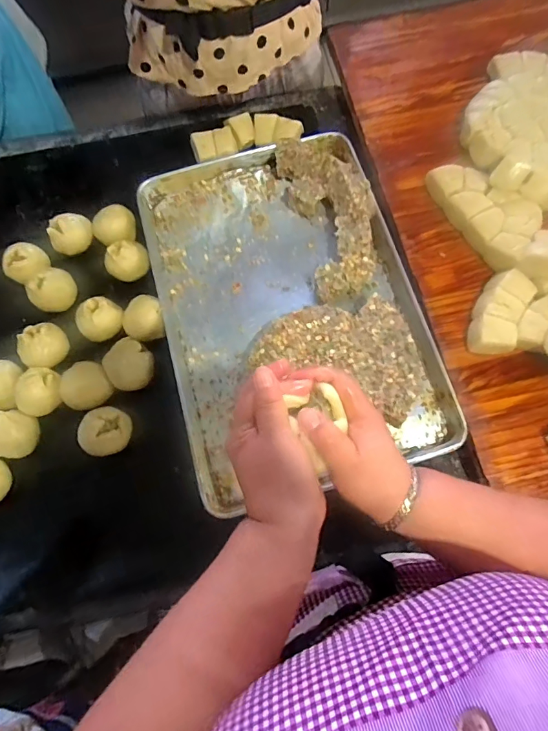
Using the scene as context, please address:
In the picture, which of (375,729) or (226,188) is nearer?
(375,729)

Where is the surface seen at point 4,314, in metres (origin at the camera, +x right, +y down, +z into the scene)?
(-0.512, -0.097, 0.827)

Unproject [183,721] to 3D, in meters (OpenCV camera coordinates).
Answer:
(-0.054, 0.213, 0.262)

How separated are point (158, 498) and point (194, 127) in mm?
760

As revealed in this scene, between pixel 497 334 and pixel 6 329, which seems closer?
pixel 497 334

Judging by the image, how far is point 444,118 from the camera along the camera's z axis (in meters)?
0.80

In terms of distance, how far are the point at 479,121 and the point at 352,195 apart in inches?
10.58

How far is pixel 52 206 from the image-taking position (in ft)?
2.84

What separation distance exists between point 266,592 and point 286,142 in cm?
72.8

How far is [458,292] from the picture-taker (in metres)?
0.69

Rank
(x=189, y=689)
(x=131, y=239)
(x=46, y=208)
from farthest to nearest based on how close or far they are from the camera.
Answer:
(x=46, y=208), (x=131, y=239), (x=189, y=689)

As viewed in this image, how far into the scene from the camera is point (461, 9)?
92.9 cm

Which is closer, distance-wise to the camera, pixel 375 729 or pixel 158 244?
pixel 375 729

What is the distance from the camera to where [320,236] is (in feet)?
2.58

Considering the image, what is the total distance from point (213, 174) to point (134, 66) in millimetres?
251

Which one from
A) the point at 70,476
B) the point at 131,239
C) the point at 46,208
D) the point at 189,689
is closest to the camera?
the point at 189,689

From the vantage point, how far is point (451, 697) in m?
0.20

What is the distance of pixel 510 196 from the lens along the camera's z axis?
0.70 metres

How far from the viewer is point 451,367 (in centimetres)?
65.5

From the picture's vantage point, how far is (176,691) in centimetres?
26.8

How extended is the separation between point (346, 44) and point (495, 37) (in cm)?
31.3

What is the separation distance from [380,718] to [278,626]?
0.374ft

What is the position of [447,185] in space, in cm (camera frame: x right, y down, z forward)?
(28.9, -30.1, 70.2)
